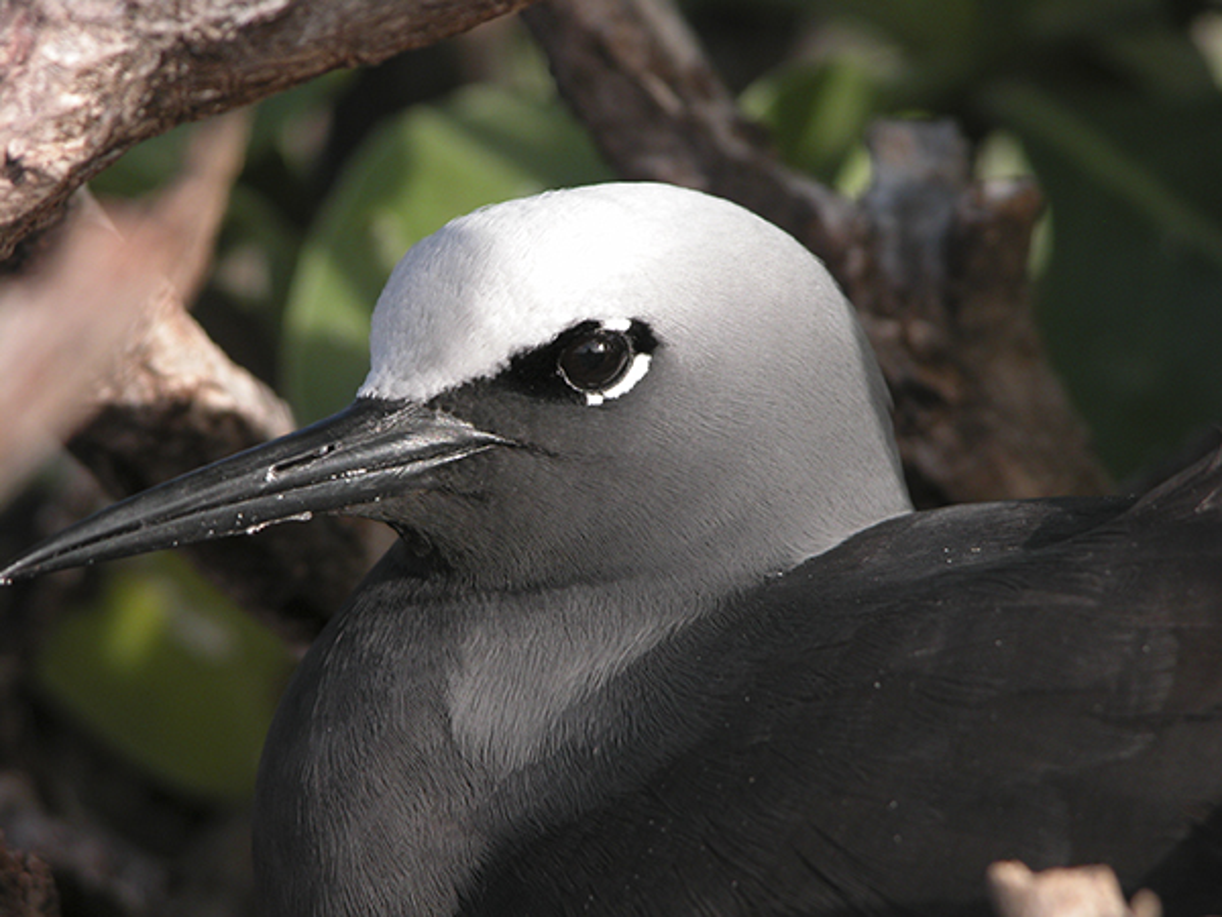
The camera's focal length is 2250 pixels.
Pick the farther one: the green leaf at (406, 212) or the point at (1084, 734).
the green leaf at (406, 212)
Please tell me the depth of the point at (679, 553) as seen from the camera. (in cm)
~19.2 centimeters
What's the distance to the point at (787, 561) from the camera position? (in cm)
~19.4 centimeters
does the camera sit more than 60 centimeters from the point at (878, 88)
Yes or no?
no
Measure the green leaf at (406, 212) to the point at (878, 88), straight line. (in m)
~0.070 meters
